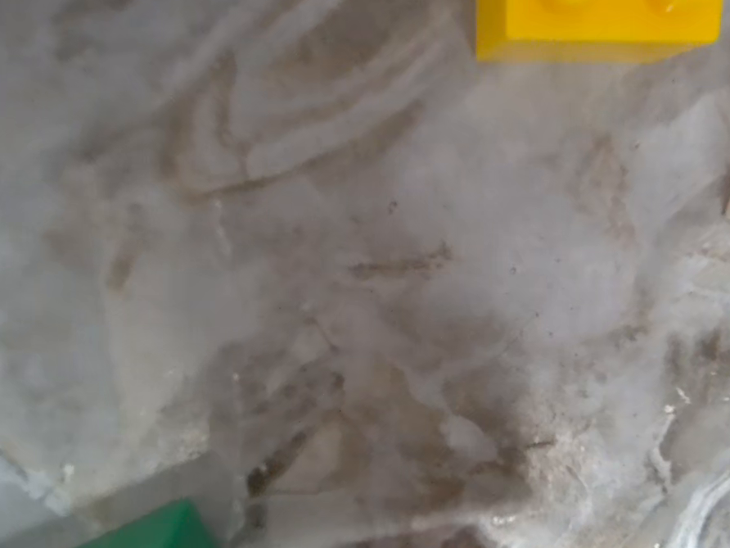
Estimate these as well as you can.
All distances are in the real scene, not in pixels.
Going straight from the spot at pixel column 420, row 41 to the spot at pixel column 691, row 297 covers 0.070 meters.
The distance from the camera to the spot at pixel column 33, row 291 is 0.101 meters.
The spot at pixel column 33, row 291 lies at a distance from the spot at pixel column 562, row 244 of about 0.093 meters.
The actual distance between the spot at pixel column 26, row 161 and the spot at pixel column 611, row 160 is close to 0.098 meters.
As far as I can tell, the spot at pixel column 562, row 244 is 0.102 meters from the camera.
The depth at the spot at pixel column 691, row 297 is 0.104 meters.
